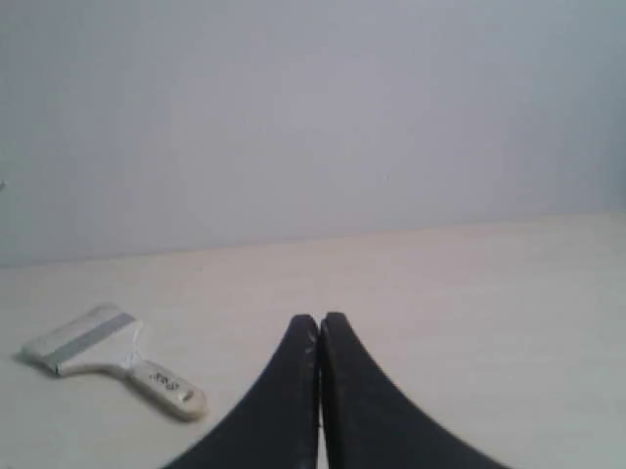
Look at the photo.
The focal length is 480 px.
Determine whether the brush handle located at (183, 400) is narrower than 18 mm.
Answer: no
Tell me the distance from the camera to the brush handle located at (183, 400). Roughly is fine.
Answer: about 430 mm
